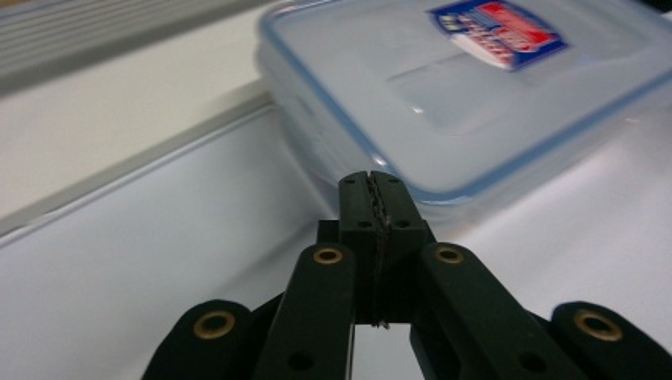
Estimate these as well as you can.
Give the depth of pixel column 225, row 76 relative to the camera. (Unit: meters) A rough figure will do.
0.21 meters.
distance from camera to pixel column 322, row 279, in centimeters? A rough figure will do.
7 centimeters.
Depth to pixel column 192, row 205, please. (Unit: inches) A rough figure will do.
7 inches.
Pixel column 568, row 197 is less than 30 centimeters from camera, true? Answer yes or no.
Yes.
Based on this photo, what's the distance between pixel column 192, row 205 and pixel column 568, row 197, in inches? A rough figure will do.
8 inches.
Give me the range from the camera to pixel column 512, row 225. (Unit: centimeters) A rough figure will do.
18 centimeters.
